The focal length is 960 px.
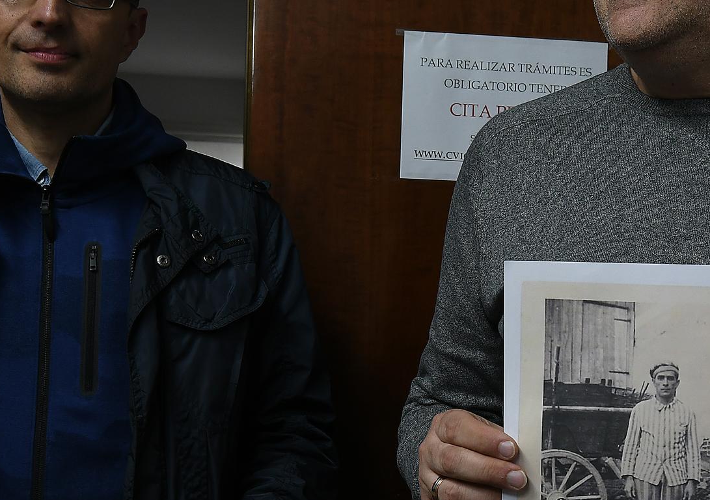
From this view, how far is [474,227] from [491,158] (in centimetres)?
9

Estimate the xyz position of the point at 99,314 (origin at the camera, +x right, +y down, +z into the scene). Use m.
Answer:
(-0.36, 0.09, 1.40)

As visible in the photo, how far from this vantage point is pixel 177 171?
1.53m

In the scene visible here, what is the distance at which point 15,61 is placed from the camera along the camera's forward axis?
4.79ft

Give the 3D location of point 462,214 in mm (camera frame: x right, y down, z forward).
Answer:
(131, -43, 1168)

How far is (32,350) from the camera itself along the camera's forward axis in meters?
1.39

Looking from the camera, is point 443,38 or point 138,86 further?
point 138,86

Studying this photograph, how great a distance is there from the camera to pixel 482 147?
1186 millimetres

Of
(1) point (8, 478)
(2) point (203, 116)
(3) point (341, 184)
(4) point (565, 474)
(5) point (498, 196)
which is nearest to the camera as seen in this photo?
(4) point (565, 474)

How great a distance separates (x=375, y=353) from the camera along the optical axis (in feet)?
5.94

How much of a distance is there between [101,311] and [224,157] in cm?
756

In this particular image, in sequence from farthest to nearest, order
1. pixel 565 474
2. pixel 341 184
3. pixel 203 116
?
1. pixel 203 116
2. pixel 341 184
3. pixel 565 474

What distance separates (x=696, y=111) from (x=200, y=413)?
79 cm

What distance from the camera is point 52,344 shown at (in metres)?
1.39

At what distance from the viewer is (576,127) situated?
3.61ft

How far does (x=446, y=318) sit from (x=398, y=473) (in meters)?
0.73

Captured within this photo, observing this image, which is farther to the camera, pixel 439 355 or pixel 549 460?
pixel 439 355

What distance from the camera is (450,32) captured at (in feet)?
6.09

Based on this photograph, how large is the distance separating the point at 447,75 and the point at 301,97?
0.28m

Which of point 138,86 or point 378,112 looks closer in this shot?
point 378,112

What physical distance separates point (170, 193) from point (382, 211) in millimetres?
481

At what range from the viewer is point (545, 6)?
6.16 feet

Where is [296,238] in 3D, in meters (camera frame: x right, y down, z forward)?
(-0.11, -0.02, 1.83)
